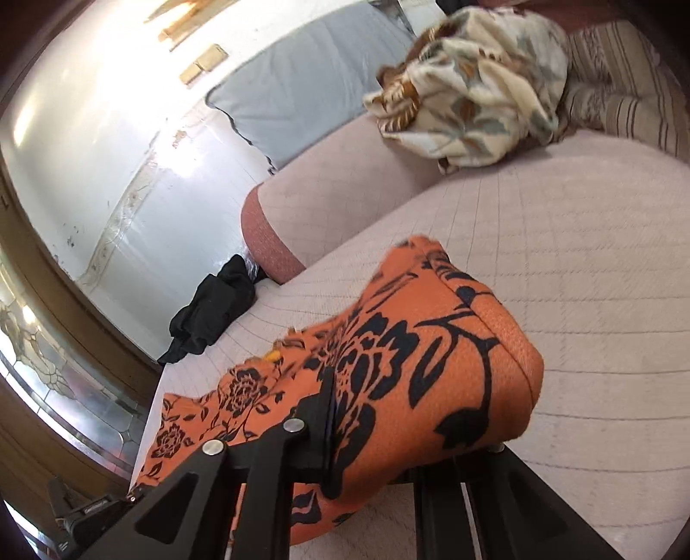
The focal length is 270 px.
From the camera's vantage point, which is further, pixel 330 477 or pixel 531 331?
pixel 531 331

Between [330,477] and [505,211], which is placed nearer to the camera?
[330,477]

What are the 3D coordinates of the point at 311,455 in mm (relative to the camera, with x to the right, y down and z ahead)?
(-11, 44, 66)

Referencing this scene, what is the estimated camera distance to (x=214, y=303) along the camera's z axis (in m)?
0.508

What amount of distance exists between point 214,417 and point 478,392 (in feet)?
1.001

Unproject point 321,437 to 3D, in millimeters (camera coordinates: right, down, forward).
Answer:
(-8, 41, 72)

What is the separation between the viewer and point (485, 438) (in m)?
0.053

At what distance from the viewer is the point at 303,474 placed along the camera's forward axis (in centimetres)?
6.2

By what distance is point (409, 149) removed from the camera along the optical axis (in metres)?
0.436

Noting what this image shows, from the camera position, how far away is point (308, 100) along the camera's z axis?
51.7 centimetres

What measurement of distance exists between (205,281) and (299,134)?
1.384 ft

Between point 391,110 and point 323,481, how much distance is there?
0.504 metres

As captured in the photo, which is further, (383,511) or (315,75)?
(315,75)

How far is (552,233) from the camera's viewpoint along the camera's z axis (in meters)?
0.184

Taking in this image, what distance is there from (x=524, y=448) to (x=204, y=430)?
309 mm

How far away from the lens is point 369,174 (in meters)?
0.466

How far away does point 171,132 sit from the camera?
600mm
